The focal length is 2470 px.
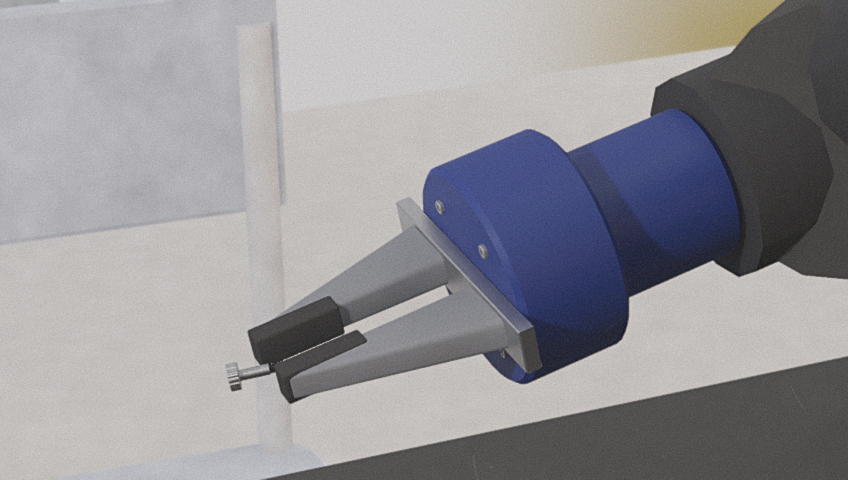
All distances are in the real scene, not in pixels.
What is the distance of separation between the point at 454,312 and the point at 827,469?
0.39m

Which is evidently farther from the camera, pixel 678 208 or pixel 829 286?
pixel 829 286

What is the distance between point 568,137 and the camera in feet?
15.68

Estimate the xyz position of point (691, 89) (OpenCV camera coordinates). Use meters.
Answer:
(0.093, -0.053, 0.861)

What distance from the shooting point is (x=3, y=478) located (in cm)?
321.9

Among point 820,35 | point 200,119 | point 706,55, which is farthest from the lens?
point 706,55

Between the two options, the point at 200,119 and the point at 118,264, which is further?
the point at 118,264

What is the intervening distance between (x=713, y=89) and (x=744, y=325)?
112.86 inches

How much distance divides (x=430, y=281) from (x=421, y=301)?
2.99m

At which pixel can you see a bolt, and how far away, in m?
(246, 374), 0.833 m

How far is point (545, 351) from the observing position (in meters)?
0.83

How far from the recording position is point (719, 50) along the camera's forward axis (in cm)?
544.9

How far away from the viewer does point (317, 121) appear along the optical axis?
16.291ft

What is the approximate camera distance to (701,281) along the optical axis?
3901mm

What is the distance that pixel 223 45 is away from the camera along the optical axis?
194.5 cm

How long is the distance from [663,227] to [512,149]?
0.06m

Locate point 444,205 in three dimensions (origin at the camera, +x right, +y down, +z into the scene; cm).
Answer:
(0.7, -1.2, 85.5)

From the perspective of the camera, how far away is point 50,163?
1920mm
